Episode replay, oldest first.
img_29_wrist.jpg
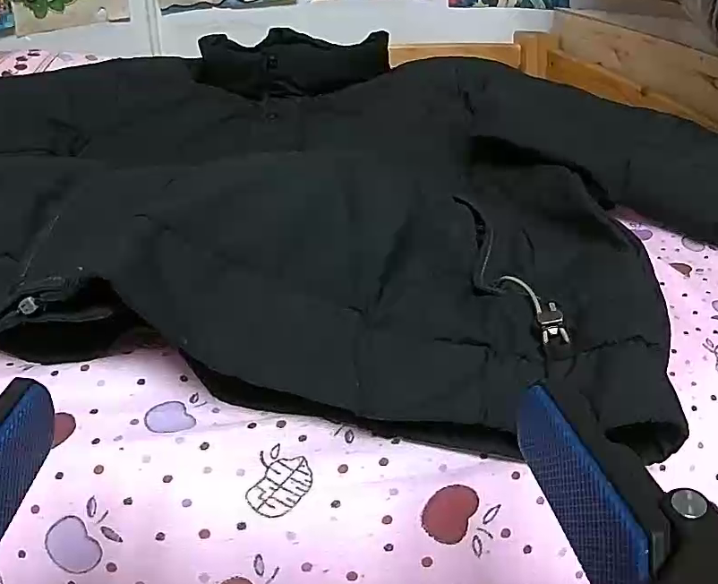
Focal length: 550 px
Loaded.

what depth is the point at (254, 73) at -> 0.638 metres
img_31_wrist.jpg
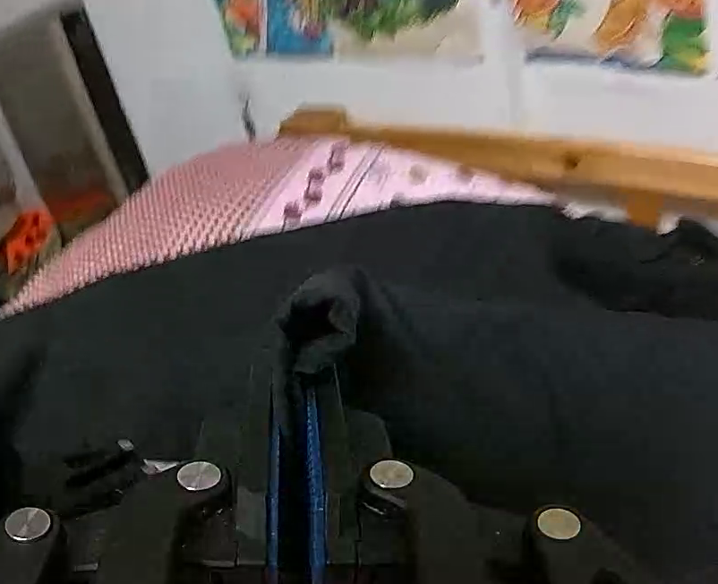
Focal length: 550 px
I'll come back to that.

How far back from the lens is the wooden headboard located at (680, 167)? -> 0.608 metres
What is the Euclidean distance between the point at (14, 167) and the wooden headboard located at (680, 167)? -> 2.323 metres
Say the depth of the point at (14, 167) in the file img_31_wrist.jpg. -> 1.953 metres
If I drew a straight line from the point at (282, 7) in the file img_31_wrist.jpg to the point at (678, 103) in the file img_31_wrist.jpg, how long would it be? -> 0.663 metres
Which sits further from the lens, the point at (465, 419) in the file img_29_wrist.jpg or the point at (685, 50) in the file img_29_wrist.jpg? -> the point at (685, 50) in the file img_29_wrist.jpg
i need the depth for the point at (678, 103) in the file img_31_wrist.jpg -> 0.612 metres
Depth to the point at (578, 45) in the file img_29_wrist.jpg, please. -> 0.827 metres
